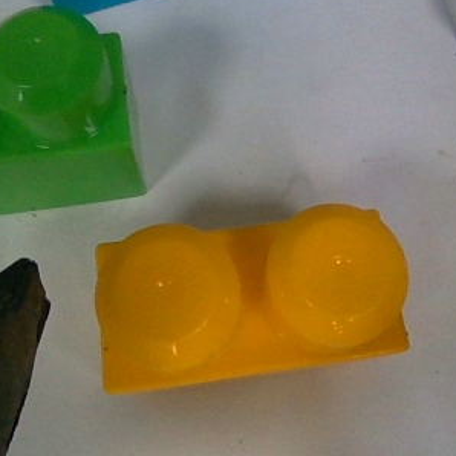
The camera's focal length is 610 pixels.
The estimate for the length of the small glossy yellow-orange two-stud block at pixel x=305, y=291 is 2.2 inches.
